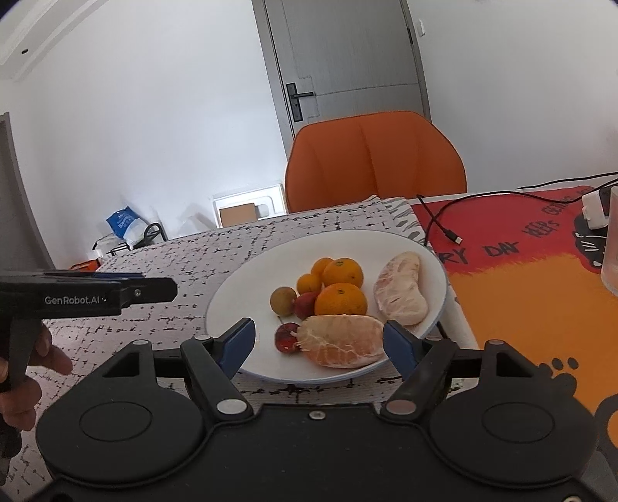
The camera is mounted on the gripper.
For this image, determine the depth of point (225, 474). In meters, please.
0.037m

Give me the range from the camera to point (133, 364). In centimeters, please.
7.3cm

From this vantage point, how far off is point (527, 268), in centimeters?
25.7cm

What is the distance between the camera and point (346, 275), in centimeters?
25.6cm

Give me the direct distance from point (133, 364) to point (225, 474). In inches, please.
2.2in

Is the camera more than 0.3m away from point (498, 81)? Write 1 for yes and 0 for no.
1

